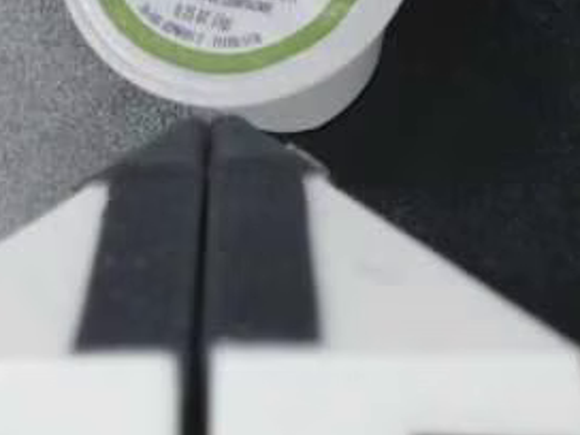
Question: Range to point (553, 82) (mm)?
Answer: Depth: 205 mm.

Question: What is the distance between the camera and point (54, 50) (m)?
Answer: 0.214 m or so.

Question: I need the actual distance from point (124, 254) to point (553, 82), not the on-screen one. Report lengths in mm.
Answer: They're about 130 mm apart.

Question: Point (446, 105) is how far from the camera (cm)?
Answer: Depth: 20.6 cm.

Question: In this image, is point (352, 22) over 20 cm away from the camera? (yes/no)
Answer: No.

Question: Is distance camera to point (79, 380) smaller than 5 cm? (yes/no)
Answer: No.

